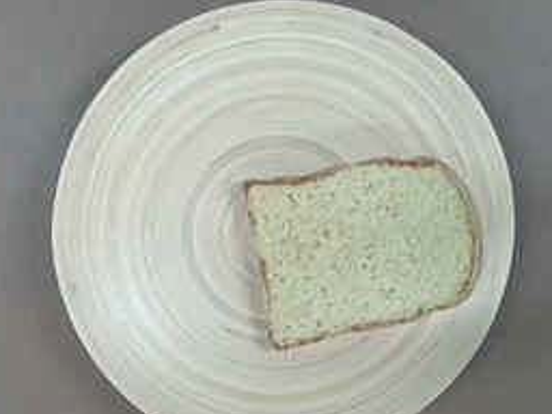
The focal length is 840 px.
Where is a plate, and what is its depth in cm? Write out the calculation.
Pixel: (268, 87)
Opposite edges: (52, 228), (514, 228)
Apparent span = 514 − 52 = 462 px
True span ≈ 30.3 cm
Depth = focal length × true span ÷ apparent span = 840 × 30.3 ÷ 462 = 55.1 cm
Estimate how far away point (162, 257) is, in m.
0.578
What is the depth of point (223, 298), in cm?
58.6
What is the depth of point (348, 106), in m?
0.552
